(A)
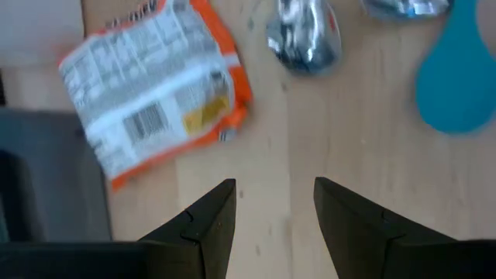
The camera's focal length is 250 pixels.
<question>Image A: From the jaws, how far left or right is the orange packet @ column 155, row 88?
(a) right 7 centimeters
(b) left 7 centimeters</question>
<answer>(b)</answer>
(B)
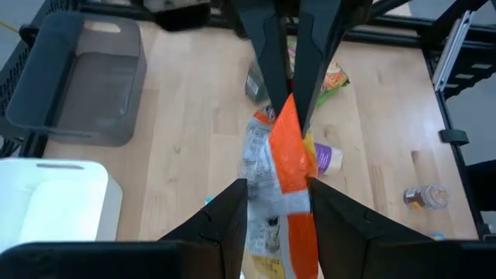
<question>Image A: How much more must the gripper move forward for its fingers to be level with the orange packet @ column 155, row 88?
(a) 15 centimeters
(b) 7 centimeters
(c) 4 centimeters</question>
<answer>(b)</answer>
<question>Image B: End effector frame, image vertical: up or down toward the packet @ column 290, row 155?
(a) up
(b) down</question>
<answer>(a)</answer>
